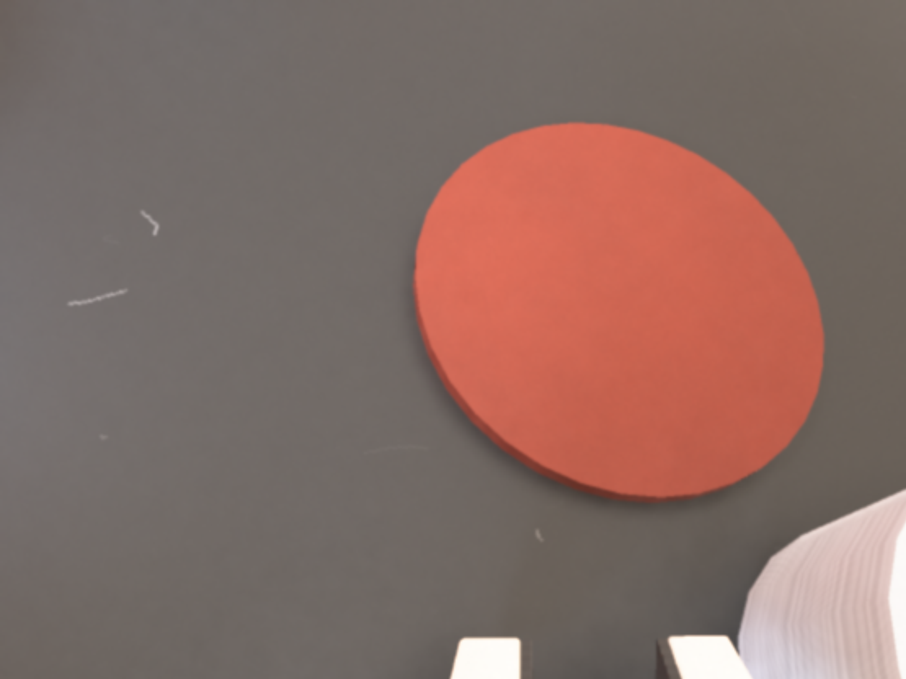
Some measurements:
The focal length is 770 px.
### which direction should the robot hand go, and how much, to face the coaster near (617, 312) straight on
Use cm.
0.9 cm to the right, then 4.9 cm up.

### side-to-side offset of the point at (85, 160) from fingertips
Use cm.
9.7 cm to the left.

### Left or right of the gripper: the point at (322, 434)?
Left.

### Alignment to the point at (539, 164), two components please: lateral and vertical. Use cm.
0.7 cm to the left, then 8.1 cm up.

### Looking at the wrist camera feed, what's the up/down separation between the point at (322, 434) and the gripper's pointing line in cm?
3.0 cm up.

